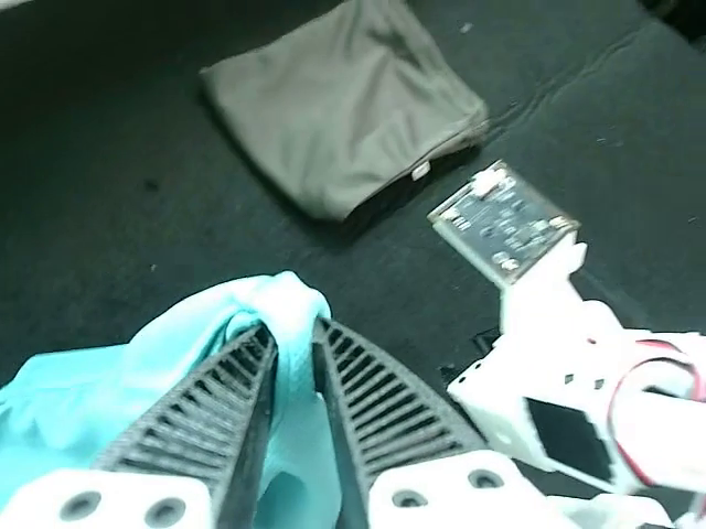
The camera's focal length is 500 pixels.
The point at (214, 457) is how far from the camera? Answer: 8.3 cm
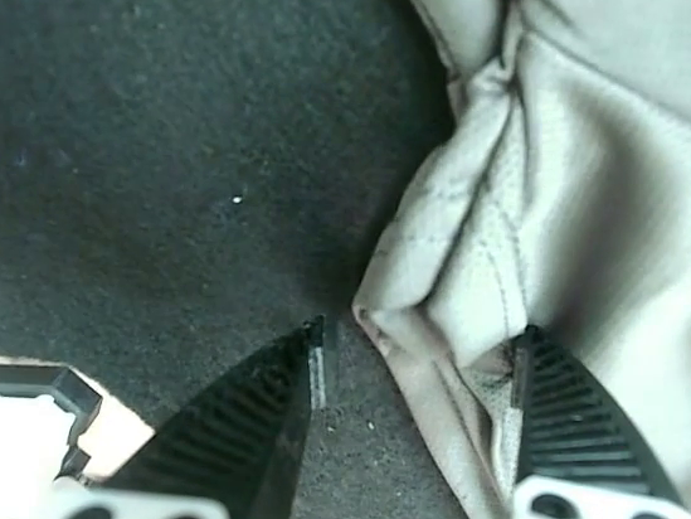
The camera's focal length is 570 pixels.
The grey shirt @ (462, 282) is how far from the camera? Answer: 11.0 cm
